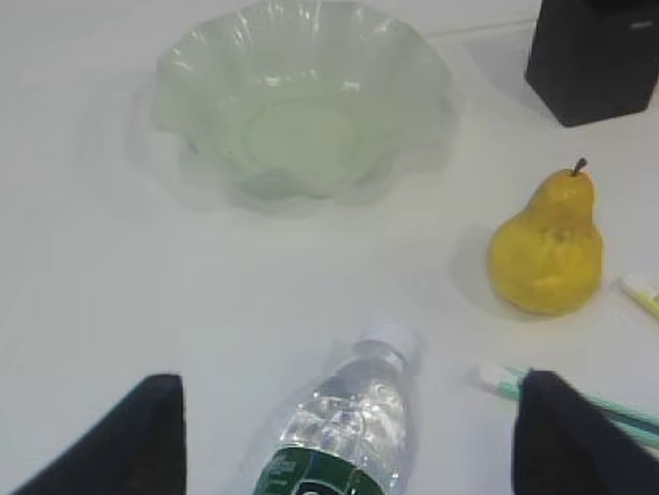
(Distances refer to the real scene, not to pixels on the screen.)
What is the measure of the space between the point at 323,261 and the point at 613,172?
0.754 ft

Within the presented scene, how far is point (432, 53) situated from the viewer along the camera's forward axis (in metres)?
0.585

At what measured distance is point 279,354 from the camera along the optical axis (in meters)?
0.476

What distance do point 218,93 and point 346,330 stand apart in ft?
0.787

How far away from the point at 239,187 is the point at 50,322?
15.9cm

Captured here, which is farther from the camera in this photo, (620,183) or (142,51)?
(142,51)

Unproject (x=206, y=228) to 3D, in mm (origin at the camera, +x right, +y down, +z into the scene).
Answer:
(-86, -13, 545)

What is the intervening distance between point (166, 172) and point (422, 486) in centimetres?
29.7

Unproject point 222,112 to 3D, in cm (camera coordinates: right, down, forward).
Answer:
(-8.5, -10.7, 61.7)

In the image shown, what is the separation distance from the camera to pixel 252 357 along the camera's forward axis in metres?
0.474

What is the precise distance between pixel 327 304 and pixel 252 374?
68 millimetres

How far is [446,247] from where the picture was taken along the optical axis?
0.530 metres

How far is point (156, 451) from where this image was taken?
10.3 centimetres

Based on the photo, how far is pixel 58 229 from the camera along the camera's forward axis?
54.5 cm

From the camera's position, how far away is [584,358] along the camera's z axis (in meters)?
0.471

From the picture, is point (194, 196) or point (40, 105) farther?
point (40, 105)

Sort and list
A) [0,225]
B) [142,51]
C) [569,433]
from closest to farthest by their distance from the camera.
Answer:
[569,433]
[0,225]
[142,51]

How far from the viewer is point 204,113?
60.1 centimetres

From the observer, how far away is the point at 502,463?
0.428 meters

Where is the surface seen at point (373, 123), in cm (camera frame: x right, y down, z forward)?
(3.5, -9.8, 61.5)

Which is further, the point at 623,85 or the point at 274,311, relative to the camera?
the point at 623,85

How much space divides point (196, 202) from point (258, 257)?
0.070 m

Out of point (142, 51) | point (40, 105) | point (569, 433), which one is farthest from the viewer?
point (142, 51)
